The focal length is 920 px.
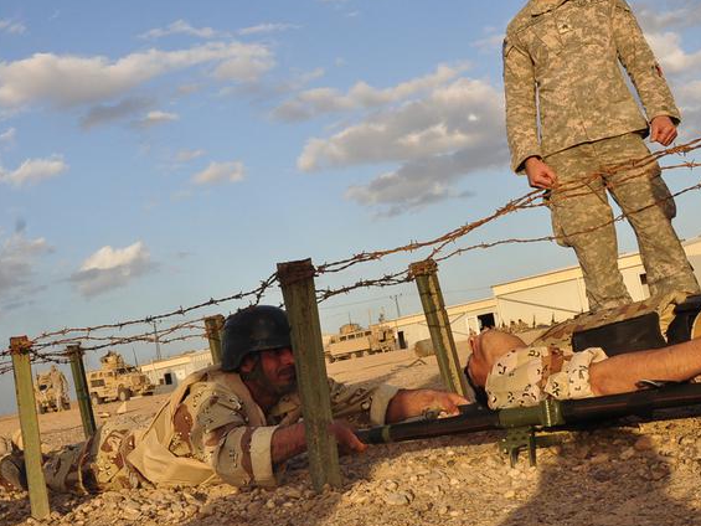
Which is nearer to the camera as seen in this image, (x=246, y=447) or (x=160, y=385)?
(x=246, y=447)

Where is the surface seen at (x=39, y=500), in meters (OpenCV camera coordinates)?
(-2.32, 1.77, 6.74)

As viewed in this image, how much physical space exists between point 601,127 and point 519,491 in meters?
2.64

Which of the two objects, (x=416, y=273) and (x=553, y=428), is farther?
(x=416, y=273)

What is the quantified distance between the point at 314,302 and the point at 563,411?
157 cm

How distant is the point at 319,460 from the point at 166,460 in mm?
1564

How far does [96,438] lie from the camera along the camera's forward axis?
24.0 feet

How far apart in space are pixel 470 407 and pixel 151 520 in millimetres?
2184

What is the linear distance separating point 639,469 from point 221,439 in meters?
2.72

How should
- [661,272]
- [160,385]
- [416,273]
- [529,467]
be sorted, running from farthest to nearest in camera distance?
[160,385] → [416,273] → [661,272] → [529,467]

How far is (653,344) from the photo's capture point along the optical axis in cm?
538

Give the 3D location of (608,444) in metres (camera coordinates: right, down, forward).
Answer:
(1.44, 1.02, 5.25)

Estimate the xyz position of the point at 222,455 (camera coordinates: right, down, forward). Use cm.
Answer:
(-84, 126, 597)

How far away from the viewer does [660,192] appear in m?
5.97

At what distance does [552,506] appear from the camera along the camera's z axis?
4.32 metres

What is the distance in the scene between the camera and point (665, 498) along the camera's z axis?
4084 mm

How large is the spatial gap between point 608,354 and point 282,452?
2.09m

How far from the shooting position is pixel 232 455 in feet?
19.4

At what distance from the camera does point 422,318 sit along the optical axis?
46731 millimetres

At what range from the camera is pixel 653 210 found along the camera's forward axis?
594 cm

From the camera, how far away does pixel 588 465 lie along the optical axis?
4.92 meters

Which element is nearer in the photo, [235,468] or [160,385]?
[235,468]

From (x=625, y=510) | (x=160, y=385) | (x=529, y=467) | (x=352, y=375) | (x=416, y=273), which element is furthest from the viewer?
(x=160, y=385)
